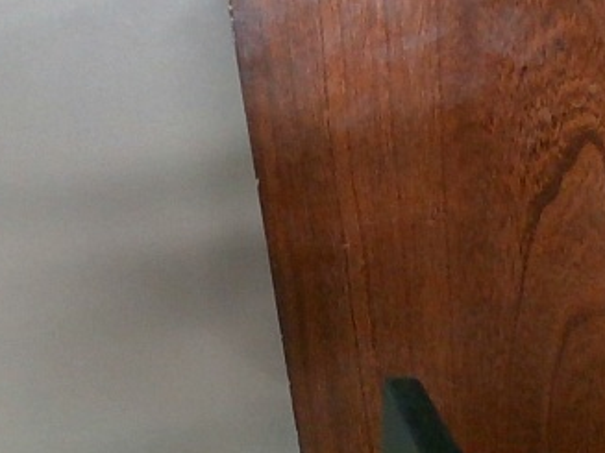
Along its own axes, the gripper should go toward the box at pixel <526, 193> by 15.5 centimetres to the right and 1.5 centimetres up.
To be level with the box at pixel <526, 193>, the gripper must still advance 17.4 centimetres.
